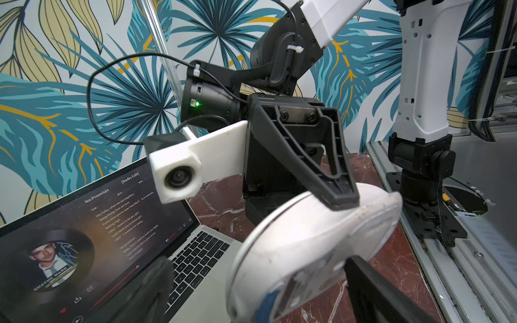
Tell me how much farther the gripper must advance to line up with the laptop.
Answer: 154 mm.
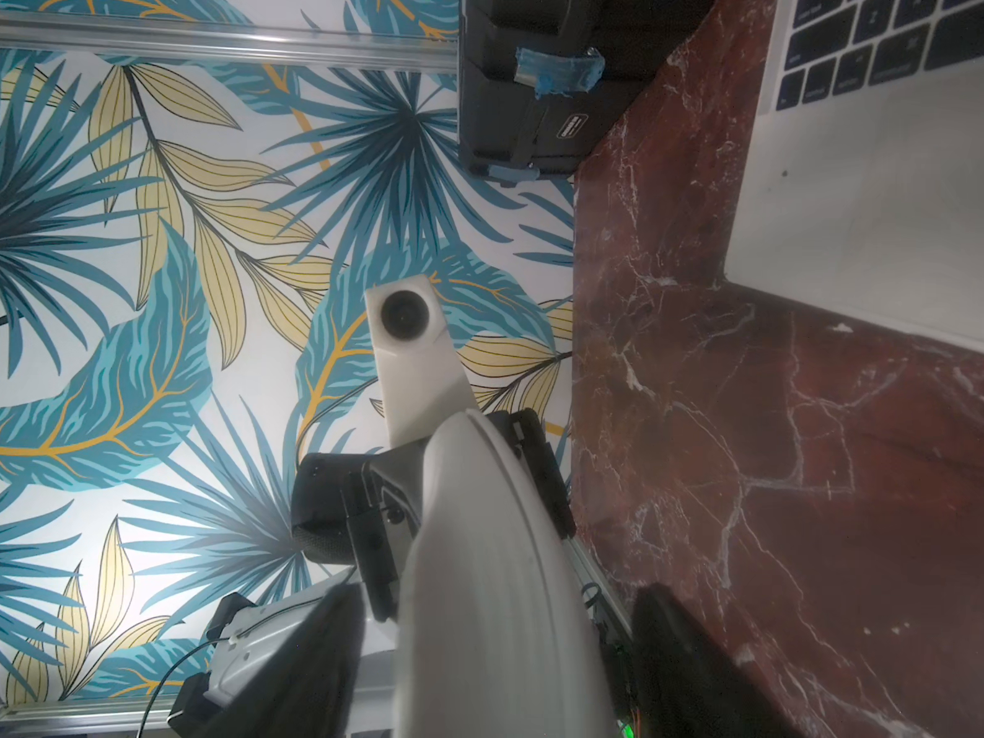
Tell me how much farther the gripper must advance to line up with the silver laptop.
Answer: 119 mm.
